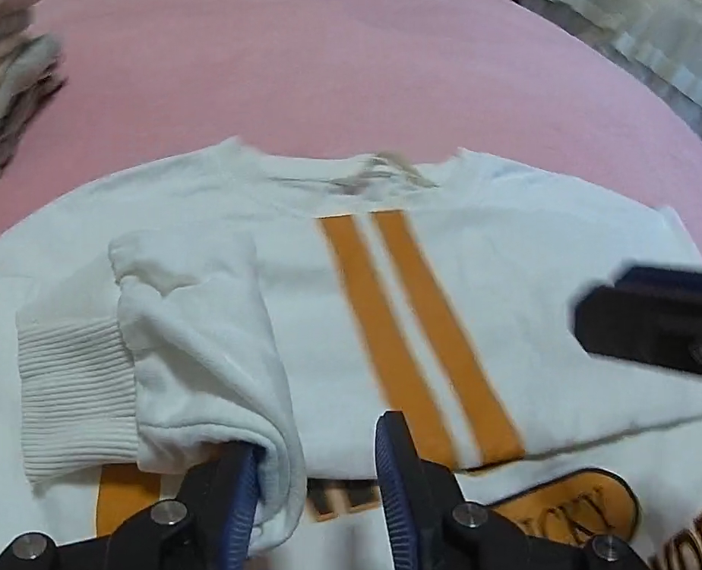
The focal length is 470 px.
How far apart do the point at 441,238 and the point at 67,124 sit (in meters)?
0.30

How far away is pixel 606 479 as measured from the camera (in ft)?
0.55

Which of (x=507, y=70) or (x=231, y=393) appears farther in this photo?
(x=507, y=70)

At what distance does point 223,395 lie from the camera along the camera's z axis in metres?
0.11

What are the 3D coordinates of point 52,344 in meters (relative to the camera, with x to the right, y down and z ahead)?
(-0.093, 0.018, 0.124)

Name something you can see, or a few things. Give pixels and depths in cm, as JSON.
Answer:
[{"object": "white sweatshirt", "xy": [469, 325], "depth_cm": 21.6}, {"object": "pink bed", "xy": [317, 45], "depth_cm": 48.4}]

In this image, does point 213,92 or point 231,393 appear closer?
point 231,393

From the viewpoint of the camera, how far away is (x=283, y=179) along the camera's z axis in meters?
0.27

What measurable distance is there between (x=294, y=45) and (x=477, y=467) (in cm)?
47.1

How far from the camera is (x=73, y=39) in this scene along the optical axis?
0.46 m

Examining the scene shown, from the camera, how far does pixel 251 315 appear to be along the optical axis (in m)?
0.12

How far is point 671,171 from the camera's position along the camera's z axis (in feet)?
1.42

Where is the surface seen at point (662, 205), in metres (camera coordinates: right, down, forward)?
(0.295, -0.078, 0.367)

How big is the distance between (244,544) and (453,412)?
118 millimetres

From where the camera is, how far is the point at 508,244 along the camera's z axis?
0.872 feet

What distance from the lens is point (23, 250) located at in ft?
0.66

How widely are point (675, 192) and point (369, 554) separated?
18.10 inches
